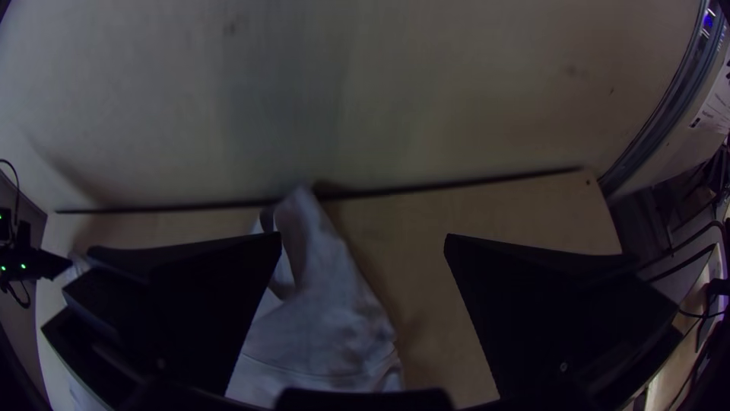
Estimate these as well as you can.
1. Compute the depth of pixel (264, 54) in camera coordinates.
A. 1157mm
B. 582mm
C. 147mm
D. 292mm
C.
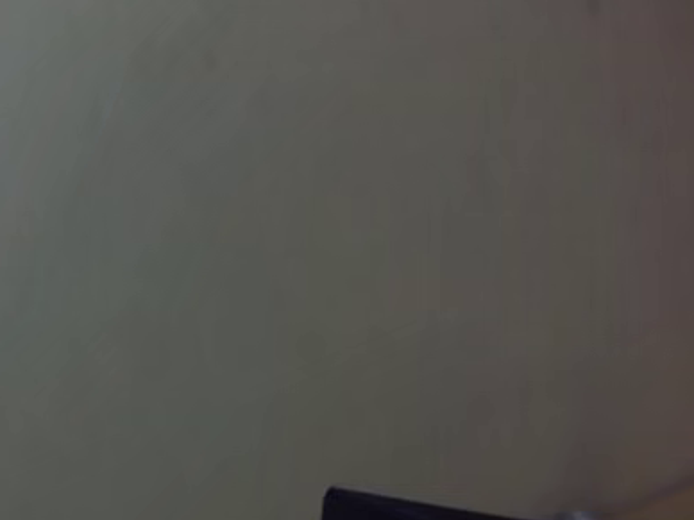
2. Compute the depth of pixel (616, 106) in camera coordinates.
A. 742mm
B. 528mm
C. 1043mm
A.
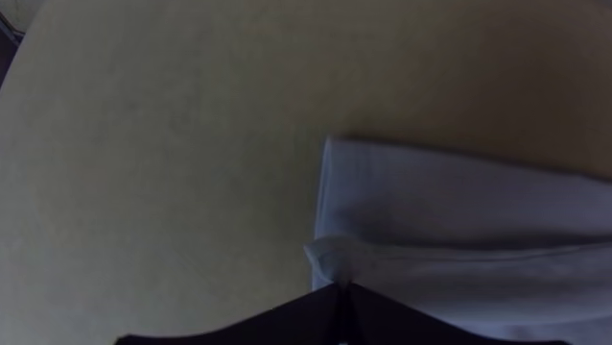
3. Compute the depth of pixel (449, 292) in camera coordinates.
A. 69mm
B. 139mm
B.
